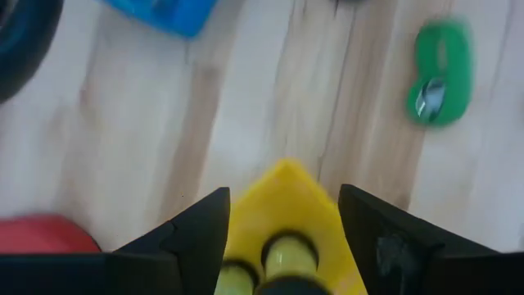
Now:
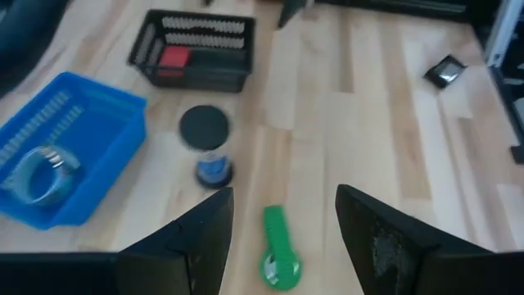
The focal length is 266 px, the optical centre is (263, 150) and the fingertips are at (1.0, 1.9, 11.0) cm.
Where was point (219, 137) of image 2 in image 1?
out of view
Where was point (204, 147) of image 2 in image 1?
out of view
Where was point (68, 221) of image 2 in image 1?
[177, 30]
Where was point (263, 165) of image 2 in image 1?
out of view
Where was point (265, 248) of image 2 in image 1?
[417, 80]
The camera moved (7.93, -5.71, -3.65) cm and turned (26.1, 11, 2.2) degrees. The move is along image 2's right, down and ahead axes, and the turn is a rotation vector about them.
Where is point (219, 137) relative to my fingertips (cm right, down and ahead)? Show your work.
Same point in image 1: out of view, so can't triangulate
Depth by eye ≈ 22.6 cm
Right of the camera = (x - centre x) · depth / focal length = (219 - 263) · 22.6 / 266 = -3.7 cm
Down from the camera = (y - centre y) · depth / focal length = (137 - 150) · 22.6 / 266 = -1.1 cm
From the fingertips = (right, down, depth) - fingertips = (-3.7, -1.1, 22.6) - (1.0, 1.9, 11.0) = (-4.7, -3.0, 11.6) cm
Is that point where the fingertips would close? no
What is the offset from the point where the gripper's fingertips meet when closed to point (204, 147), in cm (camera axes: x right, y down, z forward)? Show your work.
Same point in image 1: out of view, so can't triangulate
Depth by eye ≈ 22.1 cm
Right of the camera = (x - centre x) · depth / focal length = (204 - 263) · 22.1 / 266 = -4.9 cm
Down from the camera = (y - centre y) · depth / focal length = (147 - 150) · 22.1 / 266 = -0.2 cm
From the fingertips = (right, down, depth) - fingertips = (-4.9, -0.2, 22.1) - (1.0, 1.9, 11.0) = (-5.9, -2.1, 11.1) cm
Is that point where the fingertips would close? no
